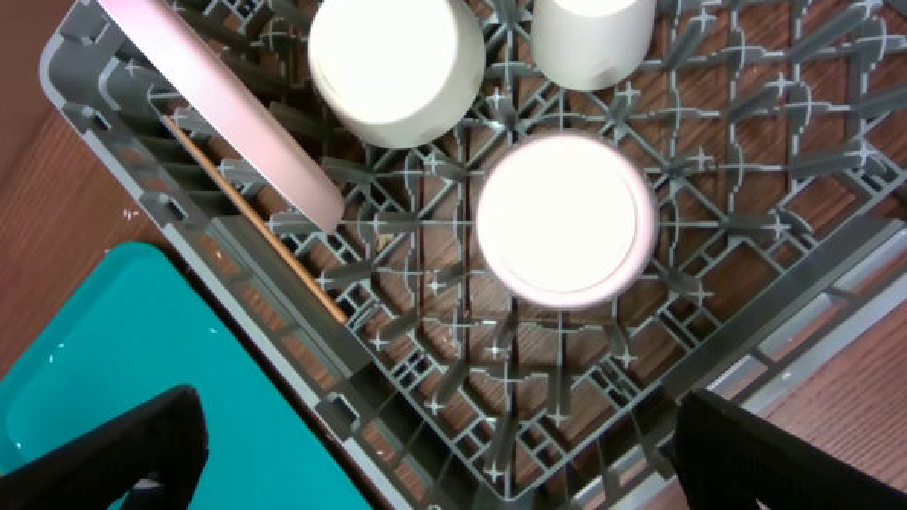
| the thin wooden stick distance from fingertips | 16 in. |
